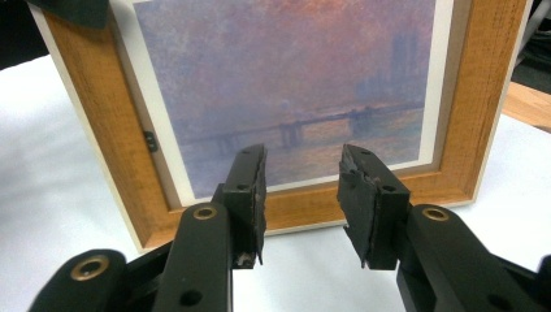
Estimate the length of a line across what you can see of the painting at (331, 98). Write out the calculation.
Physical size ≈ 15.3 cm
Edges: (164, 98), (424, 98)
Size in pixels = 424 - 164 = 260 px
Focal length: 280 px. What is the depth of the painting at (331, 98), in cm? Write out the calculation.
Distance = focal length × physical size / size in pixels = 280 × 15.3 / 260 = 16.5 cm
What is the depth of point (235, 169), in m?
0.087
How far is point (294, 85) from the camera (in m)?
0.160
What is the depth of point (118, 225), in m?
0.221
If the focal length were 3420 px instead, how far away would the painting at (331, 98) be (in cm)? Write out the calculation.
Distance = focal length × physical size / size in pixels = 3420 × 15.3 / 260 = 201.3 cm
